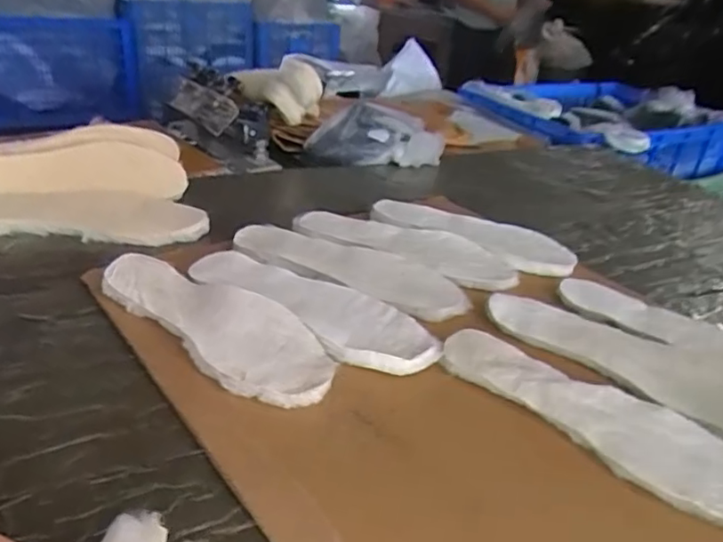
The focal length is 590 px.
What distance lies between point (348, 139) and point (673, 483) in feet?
2.414

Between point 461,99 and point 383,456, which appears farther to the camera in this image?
point 461,99

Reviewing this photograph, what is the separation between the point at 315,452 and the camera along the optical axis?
452 millimetres

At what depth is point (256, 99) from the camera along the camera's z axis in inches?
40.74

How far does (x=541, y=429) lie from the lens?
1.572 feet

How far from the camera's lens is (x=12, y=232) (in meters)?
0.700

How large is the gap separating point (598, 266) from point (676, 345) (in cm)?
20.8

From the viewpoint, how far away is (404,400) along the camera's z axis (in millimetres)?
508

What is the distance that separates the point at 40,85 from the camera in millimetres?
2412

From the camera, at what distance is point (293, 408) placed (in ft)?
1.586

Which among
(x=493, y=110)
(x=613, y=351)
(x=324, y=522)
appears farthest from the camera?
(x=493, y=110)

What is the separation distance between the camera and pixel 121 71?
2.566m

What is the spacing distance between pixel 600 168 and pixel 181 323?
89.1cm

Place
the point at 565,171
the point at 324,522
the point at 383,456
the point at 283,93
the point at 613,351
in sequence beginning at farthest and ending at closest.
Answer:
1. the point at 565,171
2. the point at 283,93
3. the point at 613,351
4. the point at 383,456
5. the point at 324,522

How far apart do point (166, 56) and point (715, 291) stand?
8.258 ft

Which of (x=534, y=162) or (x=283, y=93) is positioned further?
(x=534, y=162)

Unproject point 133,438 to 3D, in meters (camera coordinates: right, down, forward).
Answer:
(-0.172, 0.127, 0.447)

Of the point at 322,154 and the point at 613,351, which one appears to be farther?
the point at 322,154

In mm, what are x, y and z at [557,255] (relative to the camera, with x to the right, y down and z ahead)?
(243, -19, 734)

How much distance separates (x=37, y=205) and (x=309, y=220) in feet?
1.114

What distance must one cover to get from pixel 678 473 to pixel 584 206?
0.587 meters

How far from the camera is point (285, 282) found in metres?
0.623

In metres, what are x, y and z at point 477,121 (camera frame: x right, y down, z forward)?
(0.288, -0.371, 1.461)
